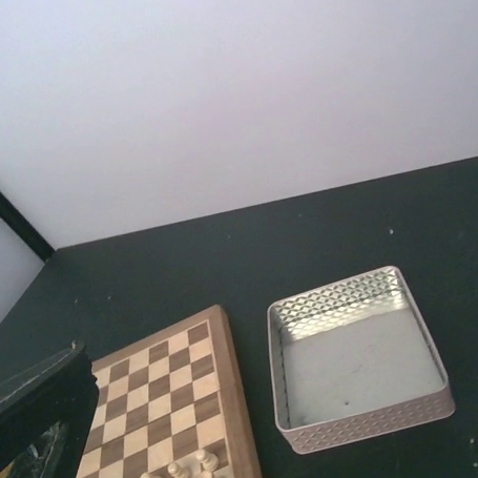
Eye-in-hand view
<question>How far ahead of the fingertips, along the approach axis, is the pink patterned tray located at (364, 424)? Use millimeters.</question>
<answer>Still 200 mm.</answer>
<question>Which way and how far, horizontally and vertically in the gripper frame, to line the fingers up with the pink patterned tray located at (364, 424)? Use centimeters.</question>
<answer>The alignment correction needed for the pink patterned tray located at (364, 424) in the gripper's frame is 7.9 cm to the right and 27.1 cm down.</answer>
